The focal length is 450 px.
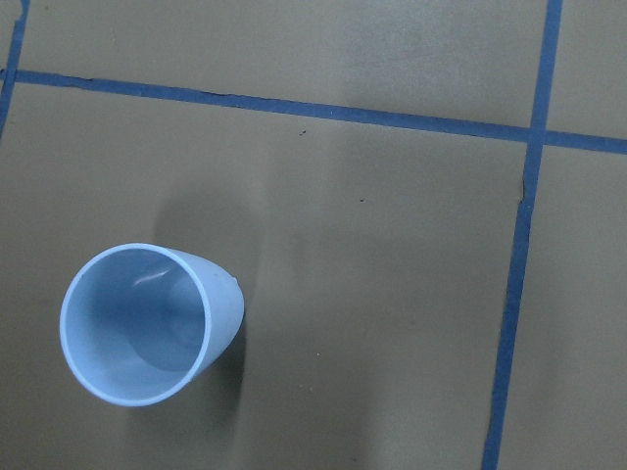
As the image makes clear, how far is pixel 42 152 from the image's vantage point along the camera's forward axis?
0.35 metres

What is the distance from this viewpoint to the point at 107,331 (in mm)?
261

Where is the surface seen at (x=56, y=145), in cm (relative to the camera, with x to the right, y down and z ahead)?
(-19.9, -6.8, 34.8)

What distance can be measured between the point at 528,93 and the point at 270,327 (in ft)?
0.79

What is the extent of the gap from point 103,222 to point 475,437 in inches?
11.93

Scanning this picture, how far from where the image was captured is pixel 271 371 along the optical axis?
31.7cm

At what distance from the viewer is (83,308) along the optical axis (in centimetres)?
24.2

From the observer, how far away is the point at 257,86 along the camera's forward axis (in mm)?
332

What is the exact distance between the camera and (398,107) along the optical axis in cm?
31.8

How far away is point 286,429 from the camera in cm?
31.3

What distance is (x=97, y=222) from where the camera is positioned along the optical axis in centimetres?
34.0

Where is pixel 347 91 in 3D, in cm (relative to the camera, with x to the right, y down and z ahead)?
(2.3, -10.1, 32.4)

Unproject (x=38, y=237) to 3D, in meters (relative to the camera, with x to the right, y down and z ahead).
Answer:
(-0.210, 0.003, 0.345)

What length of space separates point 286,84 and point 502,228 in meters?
0.18

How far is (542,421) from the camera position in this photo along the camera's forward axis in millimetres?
294

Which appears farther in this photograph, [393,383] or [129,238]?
[129,238]

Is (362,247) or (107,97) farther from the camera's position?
(107,97)

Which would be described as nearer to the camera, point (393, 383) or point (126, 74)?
point (393, 383)

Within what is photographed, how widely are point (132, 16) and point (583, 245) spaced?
0.37m

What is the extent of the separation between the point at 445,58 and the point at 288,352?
233mm

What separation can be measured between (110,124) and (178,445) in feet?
0.79
